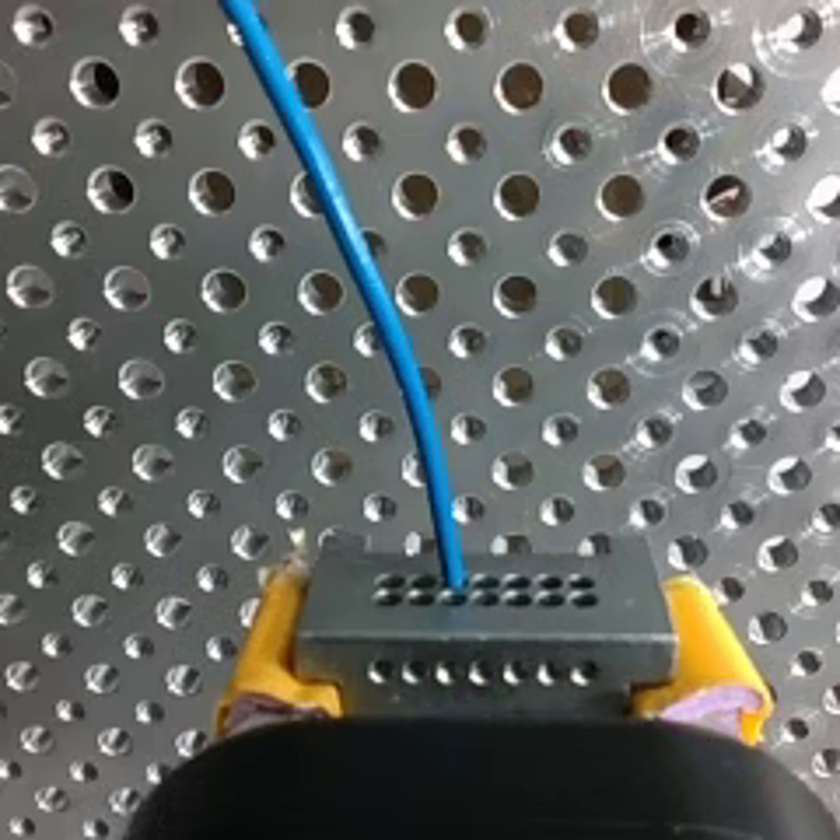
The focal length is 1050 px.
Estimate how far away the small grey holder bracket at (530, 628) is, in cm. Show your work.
Real size ≈ 3.8 cm
Endpoints: (299, 628), (670, 628)
Size in the image = 670 - 299 = 371 px
Depth = focal length × real size / size in the image = 1050 × 3.8 / 371 = 10.8 cm
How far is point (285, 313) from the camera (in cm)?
21.8
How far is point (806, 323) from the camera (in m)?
0.21
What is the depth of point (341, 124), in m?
0.20
